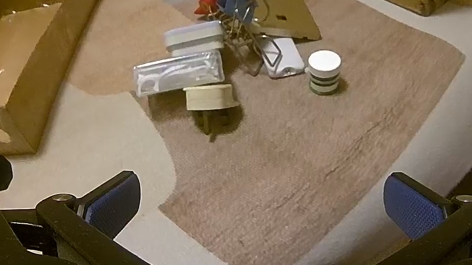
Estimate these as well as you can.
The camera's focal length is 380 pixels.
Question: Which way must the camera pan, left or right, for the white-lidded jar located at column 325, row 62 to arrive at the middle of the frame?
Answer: Right.

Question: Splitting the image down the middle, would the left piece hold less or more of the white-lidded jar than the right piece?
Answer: Less.

